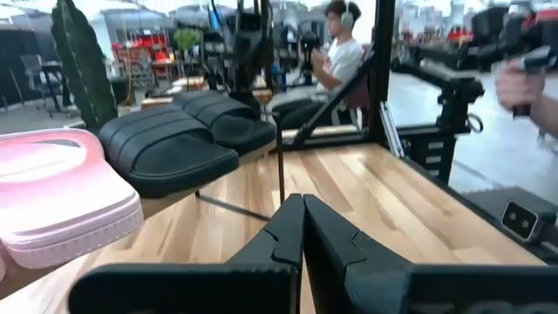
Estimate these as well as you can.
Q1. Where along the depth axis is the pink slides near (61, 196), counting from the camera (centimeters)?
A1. 19.4

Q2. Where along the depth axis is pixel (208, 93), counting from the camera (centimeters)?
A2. 38.1

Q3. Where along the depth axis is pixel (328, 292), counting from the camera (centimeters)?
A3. 7.0

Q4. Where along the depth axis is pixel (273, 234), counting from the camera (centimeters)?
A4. 7.1

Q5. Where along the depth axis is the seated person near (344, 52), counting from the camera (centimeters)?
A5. 205.3

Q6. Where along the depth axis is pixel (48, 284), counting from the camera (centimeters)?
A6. 36.3

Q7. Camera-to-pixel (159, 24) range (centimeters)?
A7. 521.5

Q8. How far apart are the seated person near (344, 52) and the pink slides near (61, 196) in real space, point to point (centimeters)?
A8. 211.8

